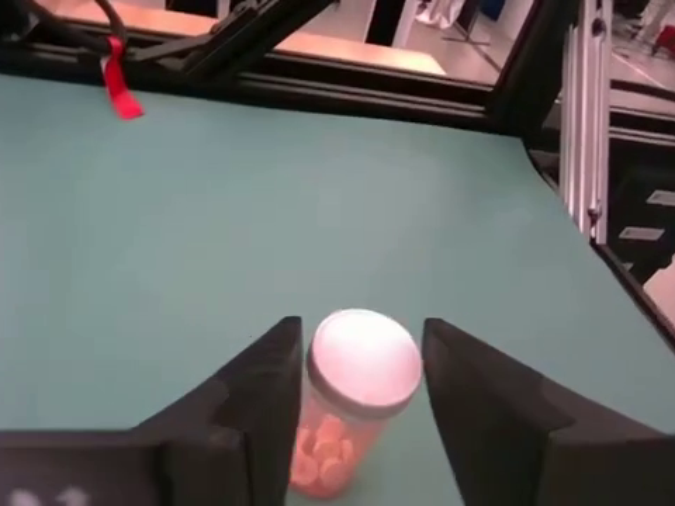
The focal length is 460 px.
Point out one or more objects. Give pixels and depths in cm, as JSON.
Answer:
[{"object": "medicine bottle", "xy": [362, 368], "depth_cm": 10.0}, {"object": "red tag", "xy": [120, 85], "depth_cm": 26.8}]

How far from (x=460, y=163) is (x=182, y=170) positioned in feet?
0.585

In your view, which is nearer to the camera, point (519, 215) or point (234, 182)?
point (234, 182)

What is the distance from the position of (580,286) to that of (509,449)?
203 mm

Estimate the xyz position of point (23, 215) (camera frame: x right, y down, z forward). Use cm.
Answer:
(-13.5, -1.6, 18.9)

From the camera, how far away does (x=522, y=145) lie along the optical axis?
13.57 inches

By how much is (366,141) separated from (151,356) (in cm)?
19.8

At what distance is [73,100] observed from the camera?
26.0cm

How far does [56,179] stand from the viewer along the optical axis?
0.210m

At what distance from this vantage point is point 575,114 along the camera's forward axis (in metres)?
0.298

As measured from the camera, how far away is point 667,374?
0.209 metres

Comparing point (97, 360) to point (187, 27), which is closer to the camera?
point (97, 360)

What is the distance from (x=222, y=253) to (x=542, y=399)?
157 mm

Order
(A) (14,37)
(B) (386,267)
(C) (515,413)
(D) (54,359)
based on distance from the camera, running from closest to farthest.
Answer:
(C) (515,413), (D) (54,359), (B) (386,267), (A) (14,37)

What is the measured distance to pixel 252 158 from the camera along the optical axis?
10.14 inches

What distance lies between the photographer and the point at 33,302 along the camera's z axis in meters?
0.161

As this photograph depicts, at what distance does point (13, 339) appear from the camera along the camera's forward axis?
0.150m

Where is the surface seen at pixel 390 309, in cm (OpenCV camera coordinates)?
(2.3, 2.5, 19.9)
